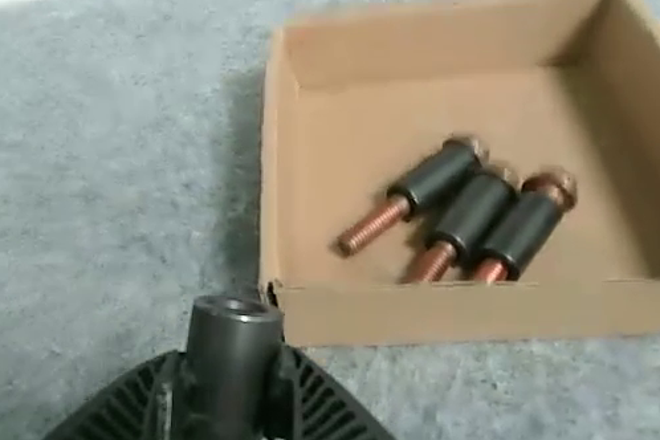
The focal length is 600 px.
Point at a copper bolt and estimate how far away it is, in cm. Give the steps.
Pixel: (395, 208)
Opposite edges: (339, 250), (406, 200)
Size in the image = sqrt((406 - 339)^2 + (250 - 200)^2) = 84 px
True size ≈ 3.3 cm
Distance = focal length * true size / size in the image = 600 * 3.3 / 84 = 23.6 cm
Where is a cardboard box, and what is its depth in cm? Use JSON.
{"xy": [551, 72], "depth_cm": 28.6}
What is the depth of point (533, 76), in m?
0.285
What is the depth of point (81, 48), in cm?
36.2
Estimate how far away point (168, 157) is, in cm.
28.7
